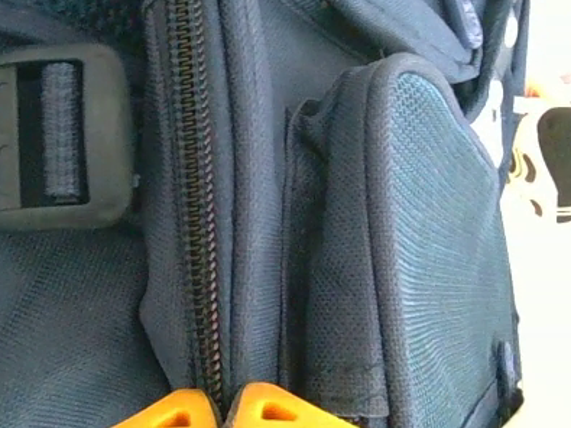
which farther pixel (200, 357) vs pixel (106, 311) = Pixel (106, 311)
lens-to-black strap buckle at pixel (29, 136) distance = 99 millimeters
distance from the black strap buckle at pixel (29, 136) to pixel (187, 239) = 36 millimeters
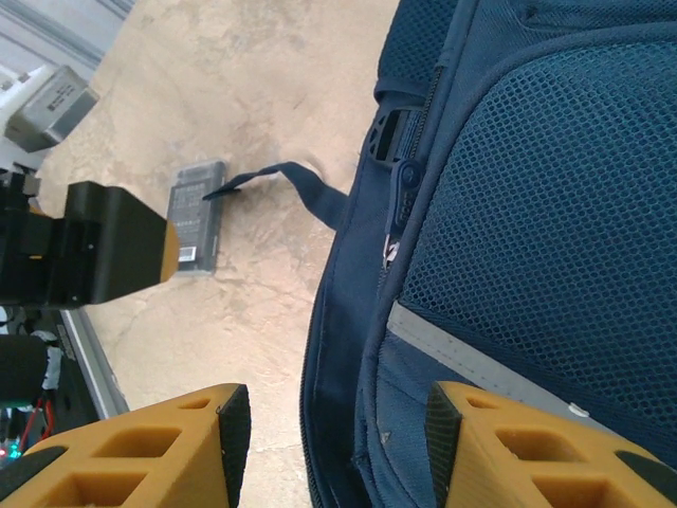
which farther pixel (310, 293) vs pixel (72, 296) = Pixel (310, 293)
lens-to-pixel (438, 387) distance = 87 millimeters
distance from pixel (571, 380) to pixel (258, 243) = 217 millimeters
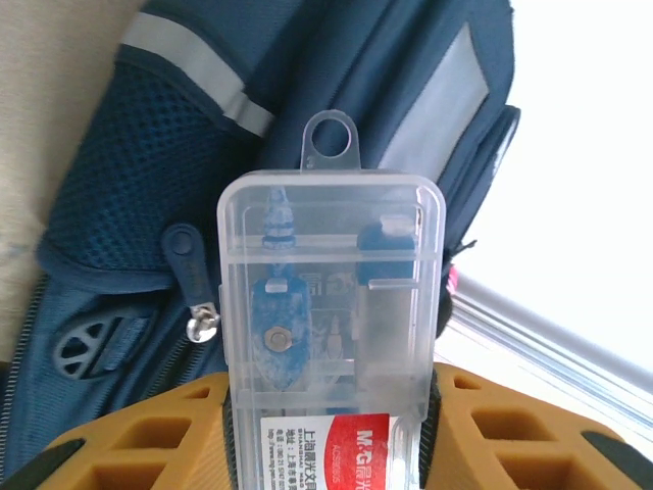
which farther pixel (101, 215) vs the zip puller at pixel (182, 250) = The zip puller at pixel (182, 250)
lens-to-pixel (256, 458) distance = 83 millimeters
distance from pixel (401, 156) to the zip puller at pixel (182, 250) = 107 millimeters
